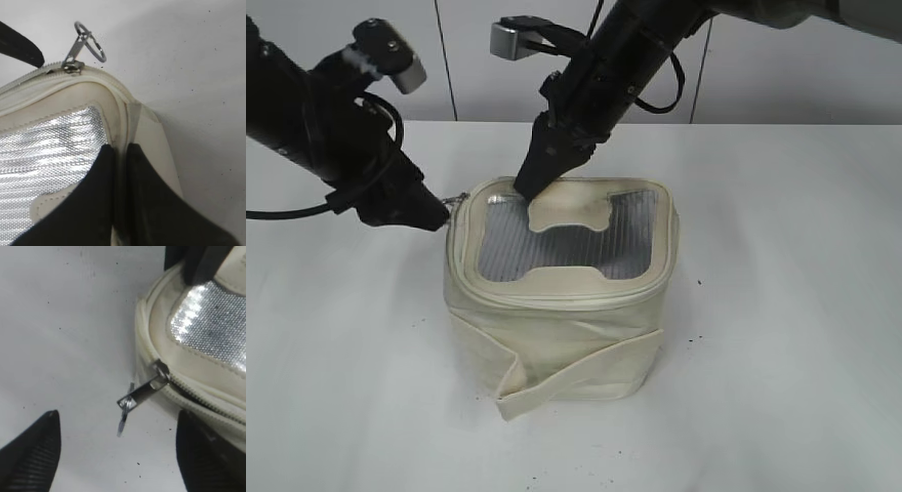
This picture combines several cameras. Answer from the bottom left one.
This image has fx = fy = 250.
Operator: Of point (49,373) and the zipper track at (194,394), is the latter farther from the camera? (yes/no)
Robot: No
Operator: Of point (233,398) and point (162,458), is the latter farther from the camera? (yes/no)
Robot: Yes
Operator: Of point (189,399) and point (132,467), is the latter farther from the camera? (yes/no)
Robot: Yes
